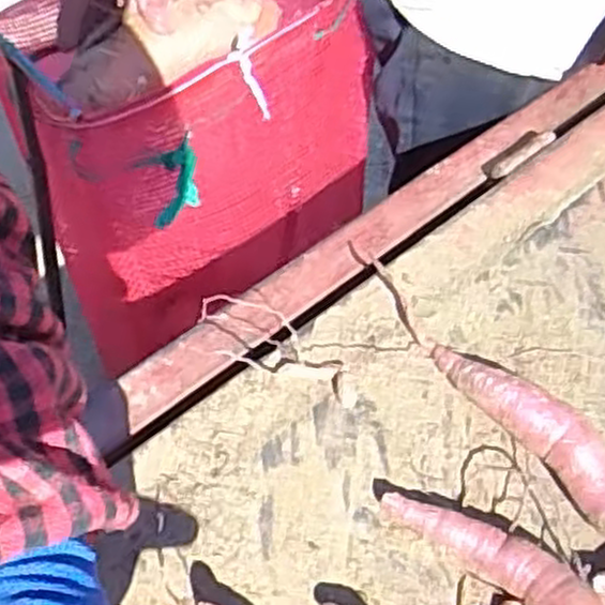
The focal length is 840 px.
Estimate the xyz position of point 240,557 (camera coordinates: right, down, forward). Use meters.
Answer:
(-0.032, 0.132, 0.433)

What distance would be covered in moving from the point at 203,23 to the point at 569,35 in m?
0.284

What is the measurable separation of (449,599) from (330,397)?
0.129 meters

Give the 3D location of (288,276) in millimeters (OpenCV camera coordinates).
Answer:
(-9, -18, 575)

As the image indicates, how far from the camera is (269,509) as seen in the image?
0.449 meters

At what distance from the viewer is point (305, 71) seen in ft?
2.321

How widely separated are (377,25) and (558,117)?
6.63 inches

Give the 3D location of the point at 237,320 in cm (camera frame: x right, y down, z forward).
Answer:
(-4.2, 1.2, 54.5)

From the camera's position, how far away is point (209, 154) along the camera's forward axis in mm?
682

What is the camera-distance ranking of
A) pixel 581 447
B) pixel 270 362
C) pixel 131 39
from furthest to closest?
pixel 131 39, pixel 270 362, pixel 581 447

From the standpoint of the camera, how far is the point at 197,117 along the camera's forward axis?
65.7 cm

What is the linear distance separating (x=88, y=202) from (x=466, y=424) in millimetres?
345

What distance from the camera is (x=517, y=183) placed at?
597 mm

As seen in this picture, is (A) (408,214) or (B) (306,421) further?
(A) (408,214)

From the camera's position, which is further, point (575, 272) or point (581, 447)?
point (575, 272)

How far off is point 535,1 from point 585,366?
0.271 metres

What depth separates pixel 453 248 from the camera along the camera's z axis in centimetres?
56.3

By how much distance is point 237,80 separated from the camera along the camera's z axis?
2.173ft

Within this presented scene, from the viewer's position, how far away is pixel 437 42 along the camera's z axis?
650 millimetres

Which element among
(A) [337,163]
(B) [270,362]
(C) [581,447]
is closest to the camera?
(C) [581,447]

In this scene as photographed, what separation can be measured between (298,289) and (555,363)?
17.4cm

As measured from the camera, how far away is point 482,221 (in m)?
0.578

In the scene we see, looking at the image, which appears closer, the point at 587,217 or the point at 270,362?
the point at 270,362
